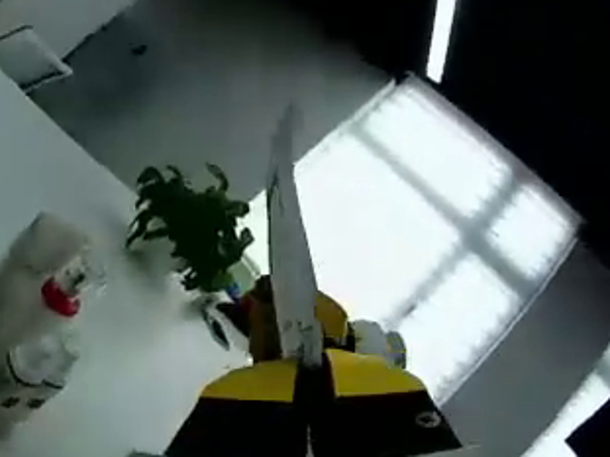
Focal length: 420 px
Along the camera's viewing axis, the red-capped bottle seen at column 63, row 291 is 11.8 in out.
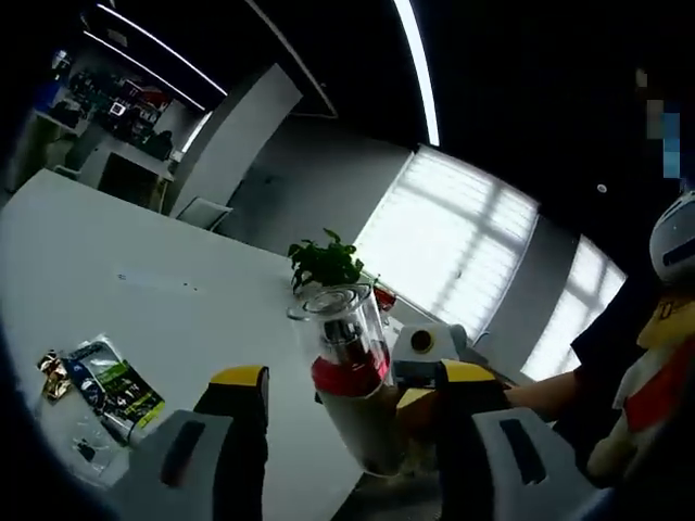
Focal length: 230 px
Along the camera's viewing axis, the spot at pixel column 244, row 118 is 86.6 in out.
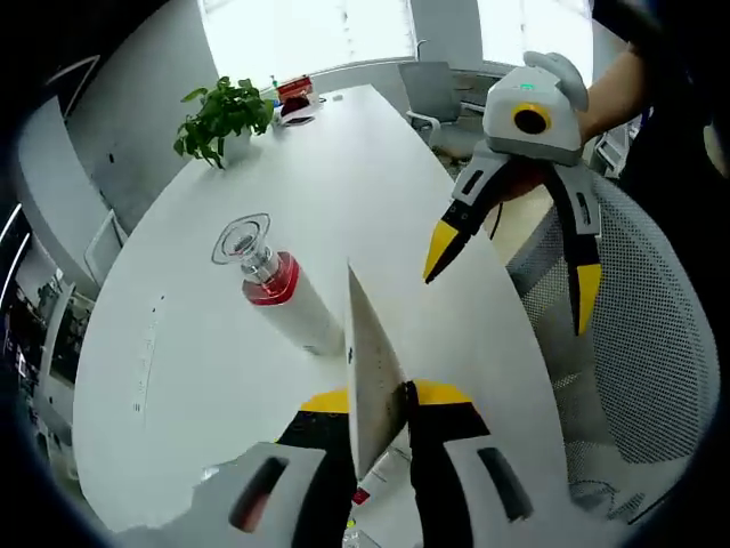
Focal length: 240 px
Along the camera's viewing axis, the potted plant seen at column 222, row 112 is 21.0 in out.
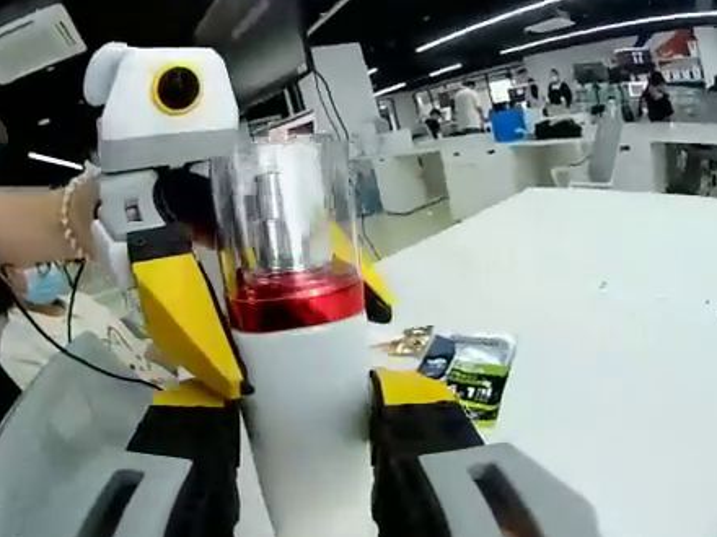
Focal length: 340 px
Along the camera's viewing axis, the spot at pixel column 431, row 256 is 30.3 in out.
